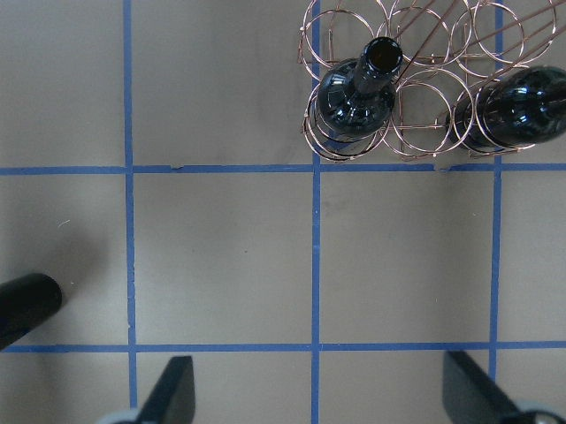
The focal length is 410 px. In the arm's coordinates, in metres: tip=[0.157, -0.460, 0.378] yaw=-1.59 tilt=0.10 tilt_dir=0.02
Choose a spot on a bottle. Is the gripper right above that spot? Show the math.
Bottle: pixel (356, 90)
Going straight down, the gripper lands at: (296, 256)
Offset right in the picture ~ 0.049 m
Offset up in the picture ~ 0.159 m
Picture right, in the arm's axes = (cos(yaw), sin(yaw)) = (cos(-1.59), sin(-1.59)) = (-0.019, -1.000)
Picture up, in the arm's axes = (-sin(yaw), cos(yaw)) = (1.000, -0.019)
Move = offset right * picture right + offset up * picture up = 0.049 * (-0.019, -1.000) + 0.159 * (1.000, -0.019) = (0.158, -0.052) m
New position = tip + move = (0.157, -0.460) + (0.158, -0.052) = (0.315, -0.512) m
Length of the move = sqrt(0.158**2 + (-0.052)**2) = 0.166 m
Lined up (within 0.02 m)? 0.166 >= 0.02, so no
